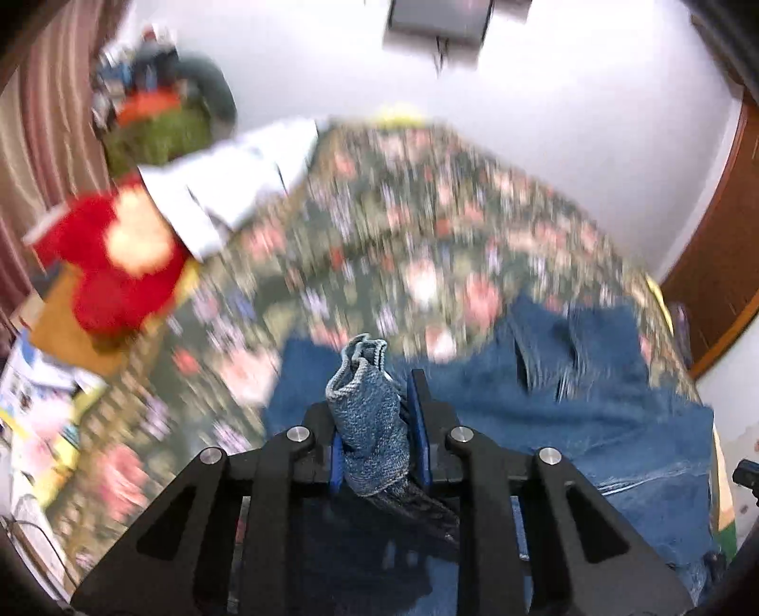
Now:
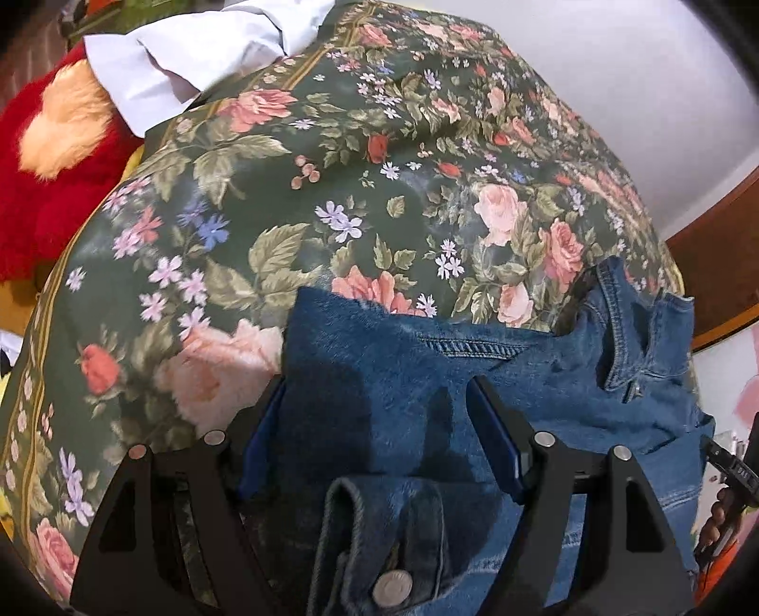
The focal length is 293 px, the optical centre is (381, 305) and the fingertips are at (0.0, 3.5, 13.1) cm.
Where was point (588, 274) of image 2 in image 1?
[504, 311]
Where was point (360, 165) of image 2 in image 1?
[326, 273]
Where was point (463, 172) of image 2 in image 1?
[396, 262]
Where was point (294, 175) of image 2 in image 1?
[288, 282]
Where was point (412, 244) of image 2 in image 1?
[362, 314]
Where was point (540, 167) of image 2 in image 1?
[476, 239]
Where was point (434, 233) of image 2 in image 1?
[376, 305]
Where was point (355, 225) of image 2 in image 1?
[324, 304]
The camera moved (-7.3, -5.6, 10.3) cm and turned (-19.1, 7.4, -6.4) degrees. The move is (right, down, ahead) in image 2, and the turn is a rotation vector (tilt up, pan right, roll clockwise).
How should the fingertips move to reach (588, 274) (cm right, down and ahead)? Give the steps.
Match in image 1: (504, 311)
Lens distortion: too large to triangulate
Depth by eye: about 19.6 cm
Right of the camera: about 17.2 cm
Down from the camera: about -2.6 cm
Offset = (right, down, depth) - fingertips = (17.2, -2.6, 19.6) - (0.0, 3.5, 13.1) = (17.2, -6.1, 6.5) cm
Between the fingers? no
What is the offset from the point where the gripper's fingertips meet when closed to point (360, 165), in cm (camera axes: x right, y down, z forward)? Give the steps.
Match in image 1: (326, 273)
Lens distortion: small
With the camera's turn undone = (326, 273) rotated by (19.1, -7.4, 6.4) degrees = (288, 154)
Shift in x = 288 - 360 = -72 px
Pixels from centre = 288 - 381 = -93 px
Depth = (focal length * move right - pixels from centre * move ahead) / shift = (293 * (-7.3) - (-93) * 10.3) / (-72) = (-2138.9 - (-957.9)) / (-72) = -1181 / (-72) = 16.4 cm
Right of the camera: about -1.3 cm
Down from the camera: about -8.6 cm
Offset = (right, down, depth) - fingertips = (-1.3, -8.6, 16.4) - (0.0, 3.5, 13.1) = (-1.3, -12.1, 3.3) cm
Between the fingers? no
